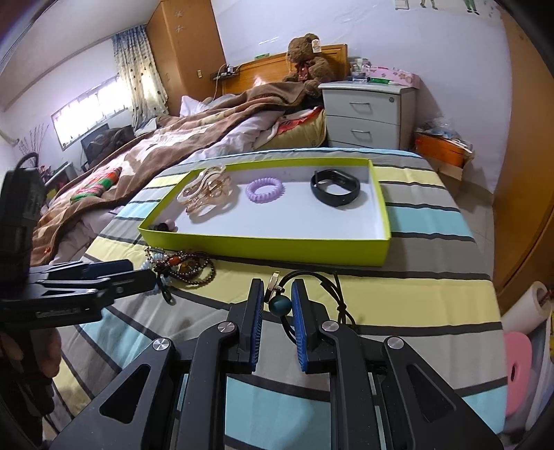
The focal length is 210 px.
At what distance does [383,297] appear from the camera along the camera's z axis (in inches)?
5.75

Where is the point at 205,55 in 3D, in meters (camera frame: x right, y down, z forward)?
(-0.725, -1.832, 1.545)

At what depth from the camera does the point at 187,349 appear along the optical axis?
0.067 meters

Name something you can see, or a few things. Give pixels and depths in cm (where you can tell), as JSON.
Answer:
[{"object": "black cord", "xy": [334, 294]}, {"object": "dark teal bead", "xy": [280, 304], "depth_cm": 11.1}]

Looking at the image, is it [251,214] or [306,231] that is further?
[251,214]

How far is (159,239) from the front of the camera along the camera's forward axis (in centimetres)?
21.9

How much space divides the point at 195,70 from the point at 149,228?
2.208 meters

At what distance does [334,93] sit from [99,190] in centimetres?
110.4

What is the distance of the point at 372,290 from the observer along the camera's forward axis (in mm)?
153

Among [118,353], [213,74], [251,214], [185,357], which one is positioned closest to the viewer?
[185,357]

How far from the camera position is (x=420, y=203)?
213 millimetres

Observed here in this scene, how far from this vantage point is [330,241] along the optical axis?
0.520 feet

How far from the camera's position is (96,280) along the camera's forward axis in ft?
0.361

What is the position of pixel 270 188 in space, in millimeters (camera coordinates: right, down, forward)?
(-7, -61, 289)

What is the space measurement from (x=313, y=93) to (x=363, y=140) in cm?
35.8

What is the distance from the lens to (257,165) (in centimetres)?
29.6

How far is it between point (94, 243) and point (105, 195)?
19.47 inches
